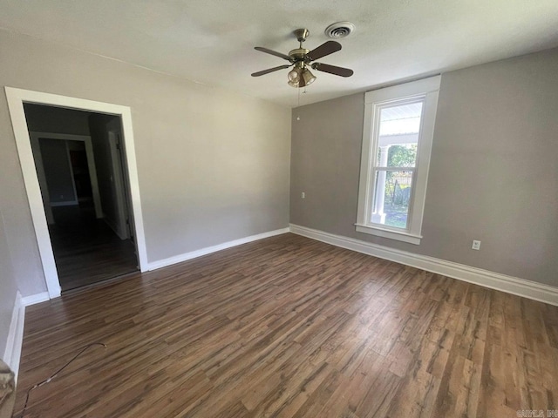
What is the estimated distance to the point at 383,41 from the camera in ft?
6.91

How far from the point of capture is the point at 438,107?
2.88 m

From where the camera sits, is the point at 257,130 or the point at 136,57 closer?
the point at 136,57

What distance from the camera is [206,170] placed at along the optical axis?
3492 millimetres

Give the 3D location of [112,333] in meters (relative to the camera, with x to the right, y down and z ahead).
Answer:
(-1.45, 1.08, 1.94)

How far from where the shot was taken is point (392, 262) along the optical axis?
344cm

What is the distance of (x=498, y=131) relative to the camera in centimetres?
254

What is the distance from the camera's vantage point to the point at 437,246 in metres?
3.08

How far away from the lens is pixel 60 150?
7480mm

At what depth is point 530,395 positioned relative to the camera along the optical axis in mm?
1424

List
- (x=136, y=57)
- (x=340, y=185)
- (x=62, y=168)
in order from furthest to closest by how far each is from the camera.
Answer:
(x=62, y=168) → (x=340, y=185) → (x=136, y=57)

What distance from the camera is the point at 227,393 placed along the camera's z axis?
1432 millimetres

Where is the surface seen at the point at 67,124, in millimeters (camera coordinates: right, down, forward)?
(-5194, -2067, 5488)

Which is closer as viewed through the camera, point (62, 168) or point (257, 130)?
point (257, 130)

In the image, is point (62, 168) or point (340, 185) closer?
point (340, 185)

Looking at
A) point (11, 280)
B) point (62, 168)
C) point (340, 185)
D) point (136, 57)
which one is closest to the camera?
point (11, 280)

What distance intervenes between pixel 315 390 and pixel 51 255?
2.92m

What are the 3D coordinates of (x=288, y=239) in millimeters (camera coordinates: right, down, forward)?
(184, 623, 4496)

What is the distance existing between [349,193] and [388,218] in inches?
29.6

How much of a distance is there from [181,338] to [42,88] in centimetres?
274

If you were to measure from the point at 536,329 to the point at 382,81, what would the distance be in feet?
10.5

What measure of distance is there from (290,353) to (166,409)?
873 millimetres

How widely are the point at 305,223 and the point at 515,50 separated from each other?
360cm
